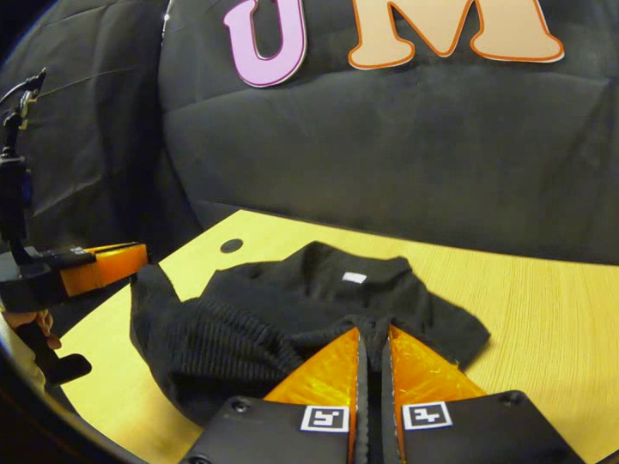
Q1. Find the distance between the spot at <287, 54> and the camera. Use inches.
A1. 19.6 in

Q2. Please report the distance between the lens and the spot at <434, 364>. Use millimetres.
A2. 92 mm

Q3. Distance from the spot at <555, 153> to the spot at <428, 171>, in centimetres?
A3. 24.8 cm

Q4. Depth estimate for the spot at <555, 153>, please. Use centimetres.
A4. 33.2 cm

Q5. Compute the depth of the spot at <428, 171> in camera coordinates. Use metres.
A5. 0.483 m

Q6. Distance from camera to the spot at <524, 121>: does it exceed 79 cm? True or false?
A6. false

